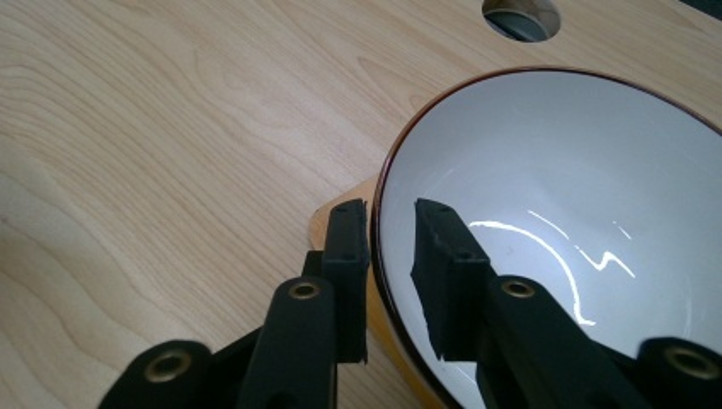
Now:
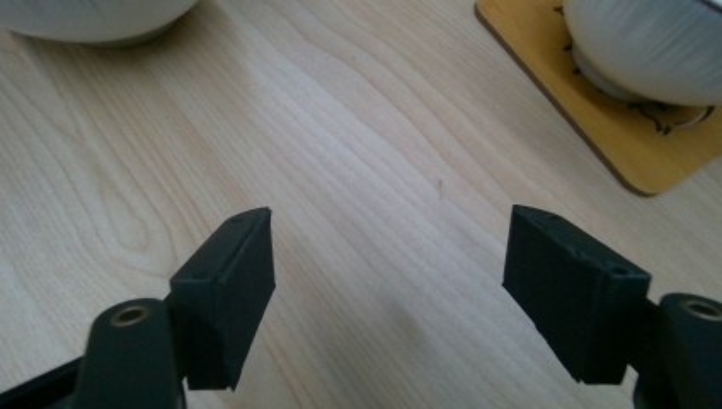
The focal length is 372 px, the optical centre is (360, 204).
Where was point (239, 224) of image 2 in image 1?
on the gripper
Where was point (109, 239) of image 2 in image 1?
out of view
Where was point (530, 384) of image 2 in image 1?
out of view
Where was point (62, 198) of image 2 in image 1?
out of view
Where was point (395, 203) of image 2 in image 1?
out of view
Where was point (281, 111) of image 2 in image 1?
out of view
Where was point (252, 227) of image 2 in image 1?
on the gripper
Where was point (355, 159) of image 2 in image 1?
out of view
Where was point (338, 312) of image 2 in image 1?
out of view
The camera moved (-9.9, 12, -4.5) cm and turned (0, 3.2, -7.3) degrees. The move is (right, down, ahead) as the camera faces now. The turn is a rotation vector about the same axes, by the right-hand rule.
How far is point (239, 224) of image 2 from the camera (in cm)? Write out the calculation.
Match in image 1: it moves with the camera, so can't triangulate
Depth by eye ≈ 8.5 cm
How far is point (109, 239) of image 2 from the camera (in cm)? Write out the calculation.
Match in image 1: out of view, so can't triangulate
Depth by eye ≈ 12.9 cm
